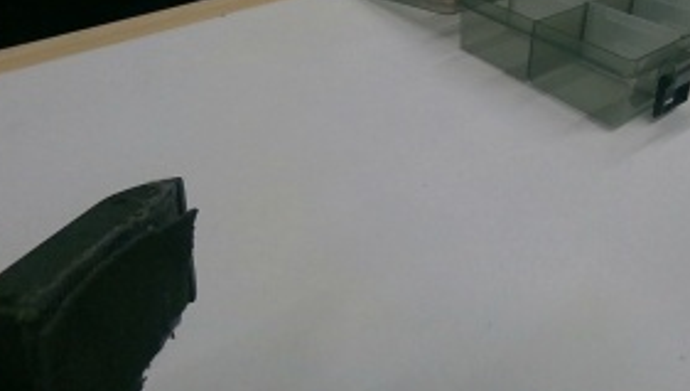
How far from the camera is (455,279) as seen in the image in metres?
0.21

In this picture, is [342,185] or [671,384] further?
[342,185]

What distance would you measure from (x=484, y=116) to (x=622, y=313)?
138 millimetres

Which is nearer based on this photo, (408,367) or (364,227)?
(408,367)

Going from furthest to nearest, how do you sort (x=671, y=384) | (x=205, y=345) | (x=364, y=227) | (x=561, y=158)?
(x=561, y=158), (x=364, y=227), (x=205, y=345), (x=671, y=384)

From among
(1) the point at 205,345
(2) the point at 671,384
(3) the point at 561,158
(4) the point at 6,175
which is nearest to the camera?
(2) the point at 671,384

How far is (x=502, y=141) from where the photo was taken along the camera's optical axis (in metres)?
0.28

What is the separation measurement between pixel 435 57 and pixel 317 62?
79 millimetres

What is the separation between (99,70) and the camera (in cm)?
37.4

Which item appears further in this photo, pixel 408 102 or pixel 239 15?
pixel 239 15

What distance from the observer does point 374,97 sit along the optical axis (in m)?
0.32

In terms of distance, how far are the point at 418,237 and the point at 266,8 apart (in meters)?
0.28

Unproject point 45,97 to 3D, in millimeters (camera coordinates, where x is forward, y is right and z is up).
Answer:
(353, -187, 63)

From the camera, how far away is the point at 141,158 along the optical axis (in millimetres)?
296

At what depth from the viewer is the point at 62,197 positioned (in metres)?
0.28

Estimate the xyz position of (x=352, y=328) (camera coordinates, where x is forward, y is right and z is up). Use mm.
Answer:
(204, 4, -49)

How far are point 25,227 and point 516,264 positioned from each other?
0.733 feet

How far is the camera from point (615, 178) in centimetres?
24.7

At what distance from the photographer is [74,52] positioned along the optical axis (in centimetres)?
40.0

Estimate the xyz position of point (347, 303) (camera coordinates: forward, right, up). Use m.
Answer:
(0.212, 0.002, -0.042)

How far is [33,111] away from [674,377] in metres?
0.36

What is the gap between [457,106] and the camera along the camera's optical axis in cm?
30.4

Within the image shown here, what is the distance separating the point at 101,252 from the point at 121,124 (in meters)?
0.28
